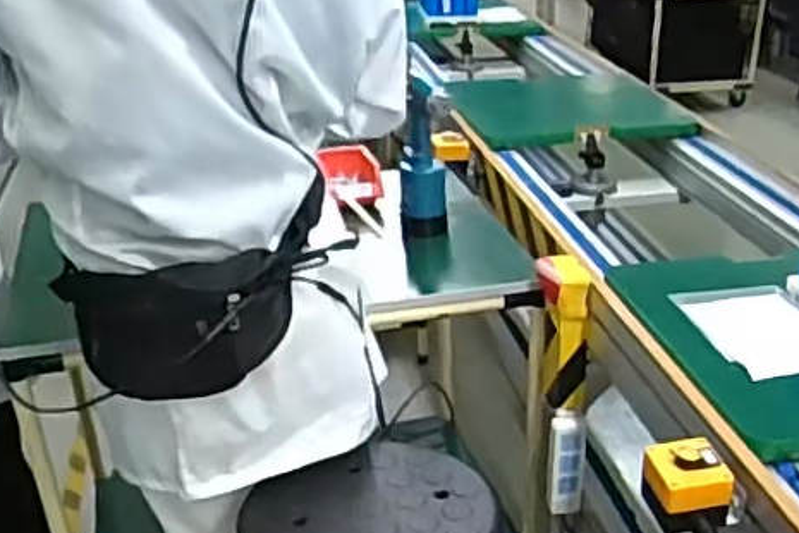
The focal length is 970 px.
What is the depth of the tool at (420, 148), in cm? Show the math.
Edges: (424, 82), (423, 239)
Physical size parallel to the image plane ≈ 26.4 cm
Apparent size = √((424 − 423)² + (239 − 82)²) = 157 px
Distance = focal length × physical size / apparent size = 970 × 26.4 / 157 = 163.1 cm
